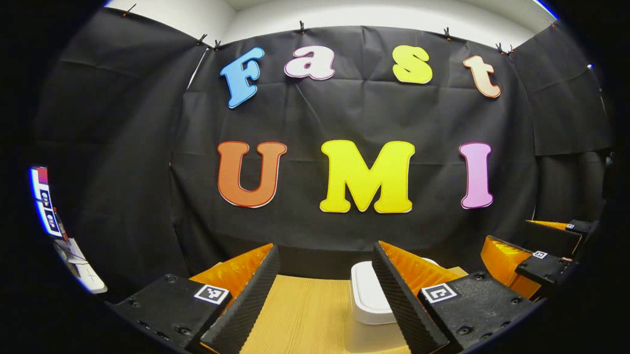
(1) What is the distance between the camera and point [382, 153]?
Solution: 0.612 metres.
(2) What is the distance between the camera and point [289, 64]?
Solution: 0.703 metres.
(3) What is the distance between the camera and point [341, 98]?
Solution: 0.660 metres.
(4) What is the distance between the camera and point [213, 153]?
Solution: 0.692 metres.
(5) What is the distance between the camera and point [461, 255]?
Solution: 0.536 metres.
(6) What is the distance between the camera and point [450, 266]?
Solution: 0.550 metres.
